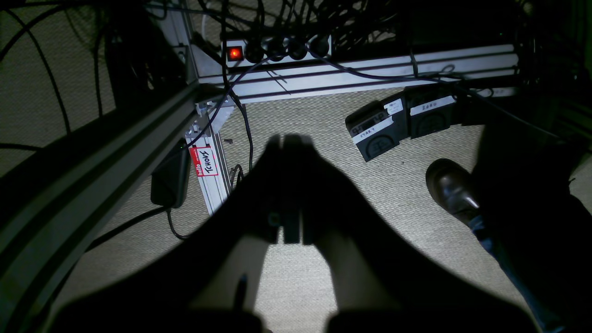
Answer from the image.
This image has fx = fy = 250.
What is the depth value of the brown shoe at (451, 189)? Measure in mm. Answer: 786 millimetres
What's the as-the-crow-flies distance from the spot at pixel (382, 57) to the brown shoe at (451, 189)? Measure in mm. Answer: 502 millimetres
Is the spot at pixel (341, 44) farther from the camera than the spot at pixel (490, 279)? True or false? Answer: False
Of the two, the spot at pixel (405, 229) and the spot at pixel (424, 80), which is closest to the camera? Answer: The spot at pixel (424, 80)
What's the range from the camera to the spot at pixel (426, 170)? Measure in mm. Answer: 864 millimetres
